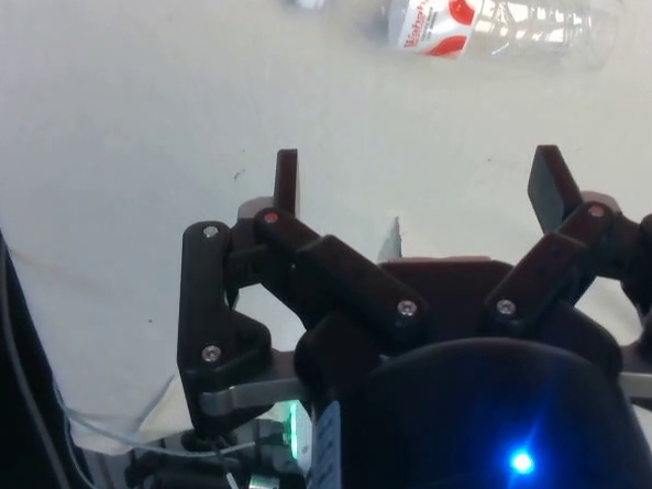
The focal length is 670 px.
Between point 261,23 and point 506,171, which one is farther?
point 506,171

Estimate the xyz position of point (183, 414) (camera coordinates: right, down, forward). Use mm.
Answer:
(-174, 208, 819)

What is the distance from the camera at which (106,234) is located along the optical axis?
0.648 metres

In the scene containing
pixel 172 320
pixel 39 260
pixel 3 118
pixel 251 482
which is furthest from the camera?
pixel 251 482

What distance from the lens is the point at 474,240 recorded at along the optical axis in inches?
26.33

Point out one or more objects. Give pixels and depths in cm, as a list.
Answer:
- bottle (476, 14): 46.0 cm

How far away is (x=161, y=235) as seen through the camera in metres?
0.652

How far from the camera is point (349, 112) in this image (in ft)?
1.882

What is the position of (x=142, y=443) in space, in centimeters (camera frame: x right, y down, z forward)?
(-23.4, 25.4, 85.9)

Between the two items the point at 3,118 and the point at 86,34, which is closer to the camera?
the point at 86,34

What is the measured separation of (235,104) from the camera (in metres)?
0.565

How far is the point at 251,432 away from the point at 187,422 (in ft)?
0.265

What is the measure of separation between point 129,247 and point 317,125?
22.8 cm

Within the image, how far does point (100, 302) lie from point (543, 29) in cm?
50.0

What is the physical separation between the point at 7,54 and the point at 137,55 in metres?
0.099

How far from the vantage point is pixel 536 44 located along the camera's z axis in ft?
1.638

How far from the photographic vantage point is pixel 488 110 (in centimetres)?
57.6

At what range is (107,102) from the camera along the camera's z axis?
55.9 cm
